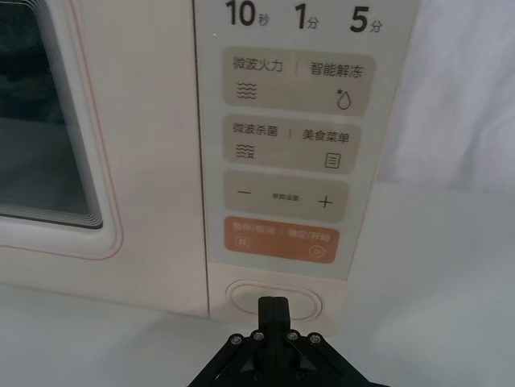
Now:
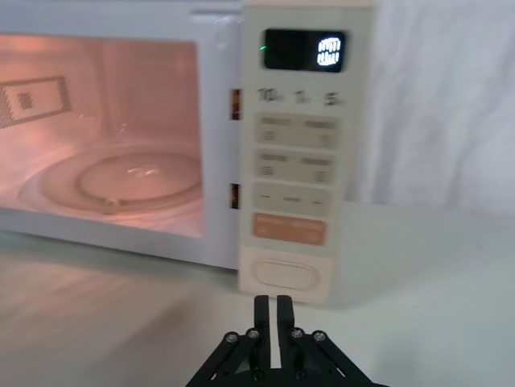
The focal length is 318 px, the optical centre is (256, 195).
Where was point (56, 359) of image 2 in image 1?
out of view
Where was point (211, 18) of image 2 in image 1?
out of view
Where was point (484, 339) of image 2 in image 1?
out of view
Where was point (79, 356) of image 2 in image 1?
out of view
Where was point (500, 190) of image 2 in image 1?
out of view
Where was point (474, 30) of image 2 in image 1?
out of view
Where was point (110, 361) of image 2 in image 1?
out of view
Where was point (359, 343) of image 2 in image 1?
out of view
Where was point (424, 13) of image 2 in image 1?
out of view
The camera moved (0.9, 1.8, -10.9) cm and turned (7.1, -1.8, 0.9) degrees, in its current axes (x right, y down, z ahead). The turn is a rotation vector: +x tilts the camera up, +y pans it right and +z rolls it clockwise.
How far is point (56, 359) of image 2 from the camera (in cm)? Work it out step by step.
Match in image 1: out of view, so can't triangulate
Depth by eye: about 24.8 cm
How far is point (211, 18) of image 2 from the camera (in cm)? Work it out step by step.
Match in image 1: out of view, so can't triangulate
Depth by eye: about 21.2 cm
